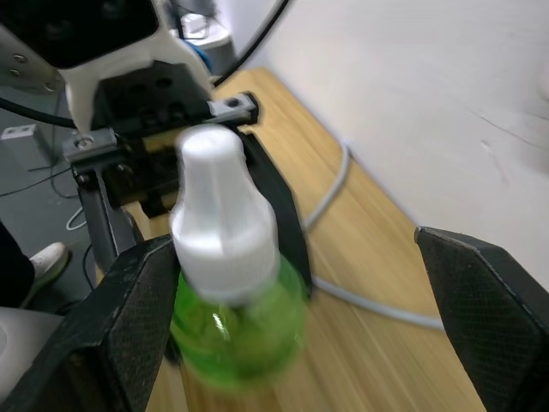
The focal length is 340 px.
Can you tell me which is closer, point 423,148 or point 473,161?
point 473,161

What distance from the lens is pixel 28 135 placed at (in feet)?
3.995

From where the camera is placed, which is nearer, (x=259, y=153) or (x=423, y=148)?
(x=259, y=153)

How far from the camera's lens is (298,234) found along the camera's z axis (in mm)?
129

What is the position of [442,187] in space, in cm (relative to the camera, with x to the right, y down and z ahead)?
(14.3, -1.8, 28.6)

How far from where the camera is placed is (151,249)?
8.0cm

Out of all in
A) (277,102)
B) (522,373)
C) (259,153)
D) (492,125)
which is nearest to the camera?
(522,373)

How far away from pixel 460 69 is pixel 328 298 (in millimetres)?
199

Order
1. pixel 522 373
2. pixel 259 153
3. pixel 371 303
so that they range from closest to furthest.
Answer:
pixel 522 373 < pixel 259 153 < pixel 371 303

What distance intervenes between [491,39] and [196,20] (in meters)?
0.757

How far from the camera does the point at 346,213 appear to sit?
1.120 ft

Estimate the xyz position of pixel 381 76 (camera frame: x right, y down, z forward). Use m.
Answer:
(0.100, -0.125, 0.316)

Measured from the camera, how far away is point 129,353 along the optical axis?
0.210 ft

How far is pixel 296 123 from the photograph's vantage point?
0.462m

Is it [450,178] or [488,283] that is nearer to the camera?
[488,283]

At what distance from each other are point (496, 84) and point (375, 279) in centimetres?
17.0

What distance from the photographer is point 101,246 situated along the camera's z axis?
4.48 inches

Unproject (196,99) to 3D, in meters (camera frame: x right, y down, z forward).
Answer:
(-0.032, -0.044, 0.133)

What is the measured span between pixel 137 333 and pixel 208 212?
0.031m

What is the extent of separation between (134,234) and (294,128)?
362mm

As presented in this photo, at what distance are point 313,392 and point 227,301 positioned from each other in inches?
6.82

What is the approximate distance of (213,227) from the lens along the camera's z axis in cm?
8.4

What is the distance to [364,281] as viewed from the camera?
0.942 feet
